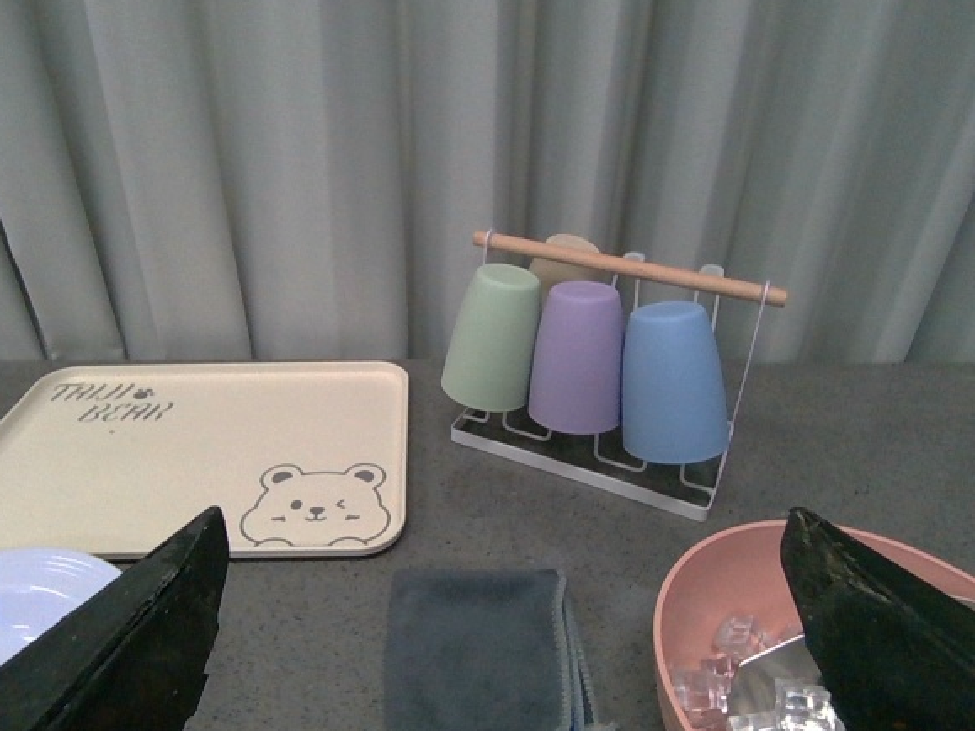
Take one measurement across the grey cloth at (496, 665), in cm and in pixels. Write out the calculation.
Real span ≈ 12.3 cm
Endpoints: (384, 665), (585, 665)
Apparent span = 585 − 384 = 201 px
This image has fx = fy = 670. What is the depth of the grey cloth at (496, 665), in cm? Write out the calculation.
Distance from the camera = focal length × real span ÷ apparent span = 670 × 12.3 ÷ 201 = 41.0 cm
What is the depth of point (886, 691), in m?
0.080
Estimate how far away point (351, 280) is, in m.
0.710
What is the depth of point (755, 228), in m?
0.719
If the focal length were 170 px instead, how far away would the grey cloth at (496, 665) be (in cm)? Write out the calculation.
Distance from the camera = focal length × real span ÷ apparent span = 170 × 12.3 ÷ 201 = 10.4 cm
